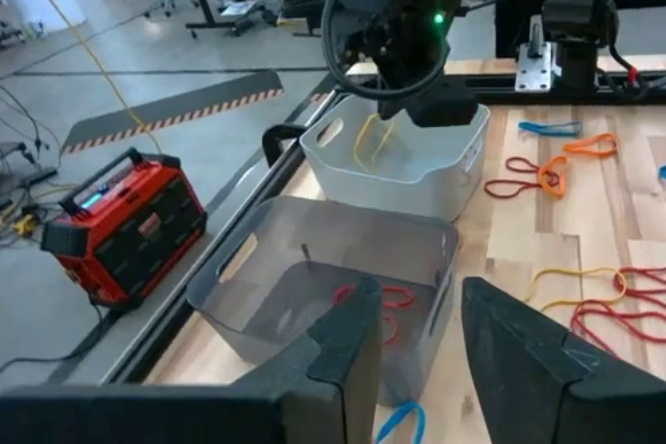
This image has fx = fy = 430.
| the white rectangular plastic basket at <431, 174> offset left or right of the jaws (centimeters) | right 3.5 |
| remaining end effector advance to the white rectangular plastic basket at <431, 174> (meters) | 0.318 |
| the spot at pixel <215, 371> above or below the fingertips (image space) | below |
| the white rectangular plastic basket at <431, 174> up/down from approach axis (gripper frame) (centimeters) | down 4.8 |
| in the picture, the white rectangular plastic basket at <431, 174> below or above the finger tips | above |
